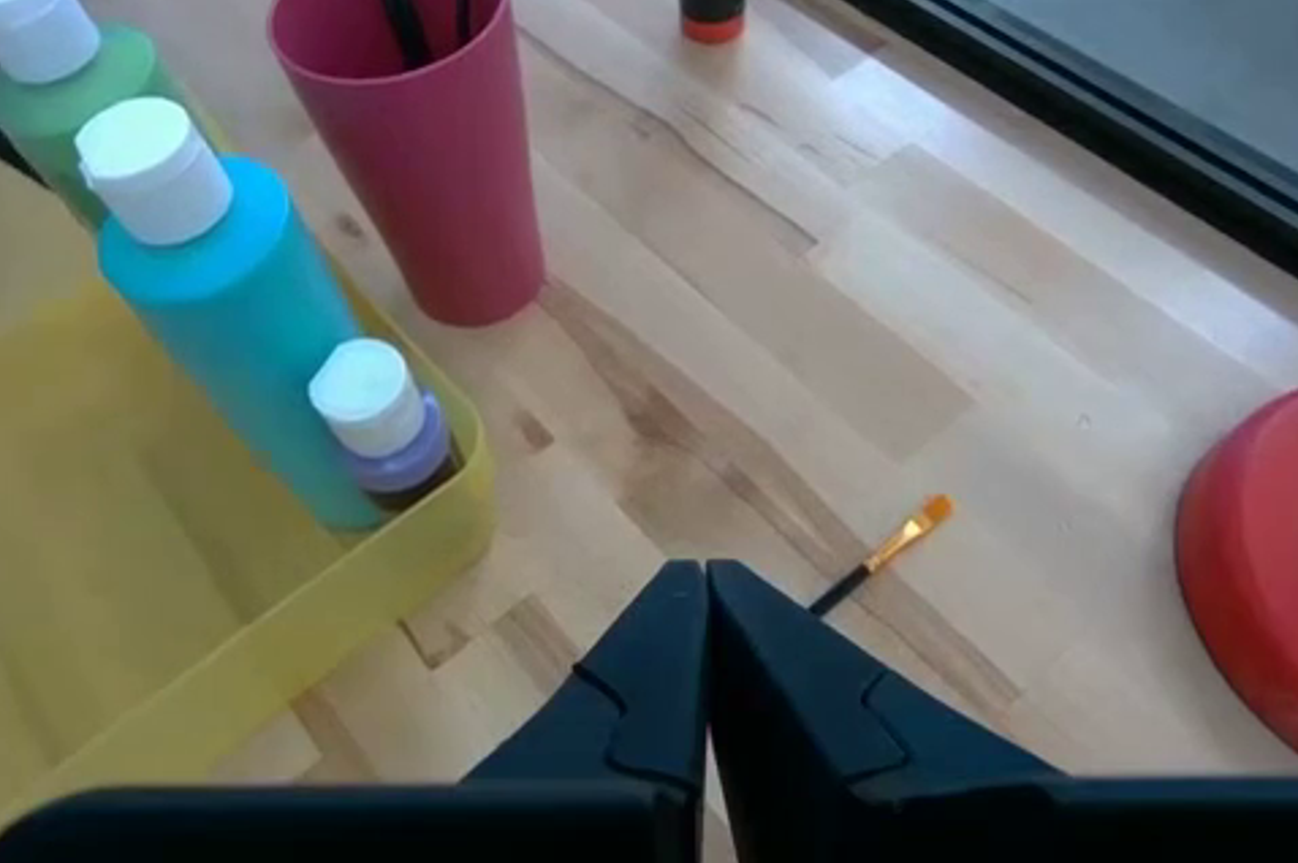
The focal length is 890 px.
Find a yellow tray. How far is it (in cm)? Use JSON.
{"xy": [88, 592], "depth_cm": 32.4}
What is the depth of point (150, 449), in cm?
35.3
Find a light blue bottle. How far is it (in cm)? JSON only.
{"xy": [210, 256], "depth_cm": 21.0}
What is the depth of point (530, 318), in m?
0.370
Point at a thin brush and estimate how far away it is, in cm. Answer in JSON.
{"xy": [932, 514], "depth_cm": 31.4}
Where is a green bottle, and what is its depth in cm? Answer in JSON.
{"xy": [82, 66], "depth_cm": 24.6}
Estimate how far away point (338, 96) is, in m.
0.260
